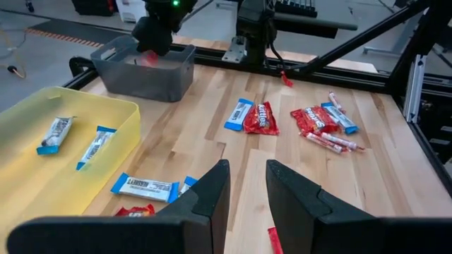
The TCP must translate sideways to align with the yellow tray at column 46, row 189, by 27cm to the left.
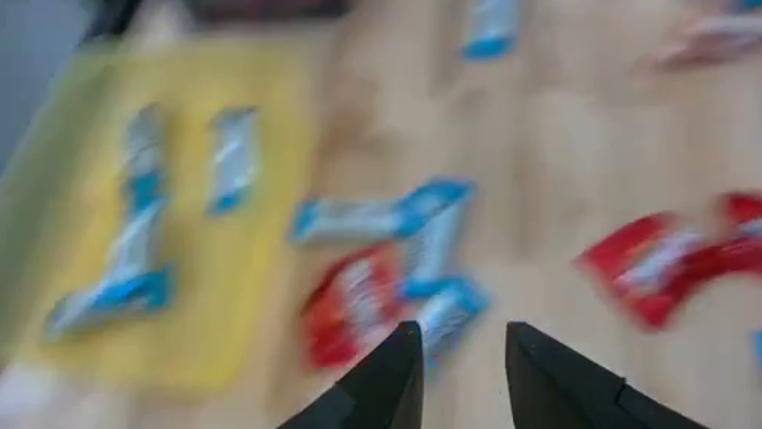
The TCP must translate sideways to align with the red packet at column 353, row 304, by 6cm to the left.
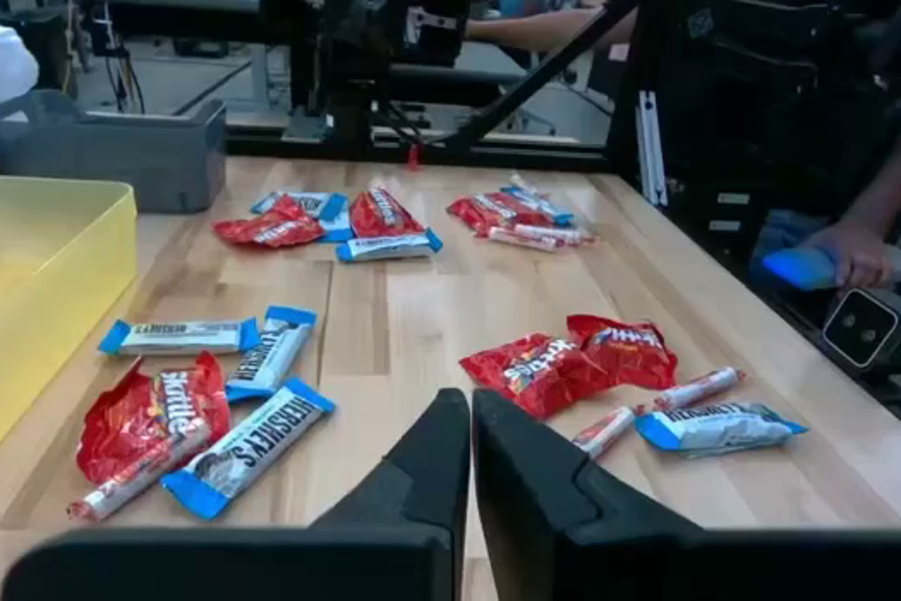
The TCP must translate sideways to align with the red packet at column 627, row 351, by 13cm to the right.
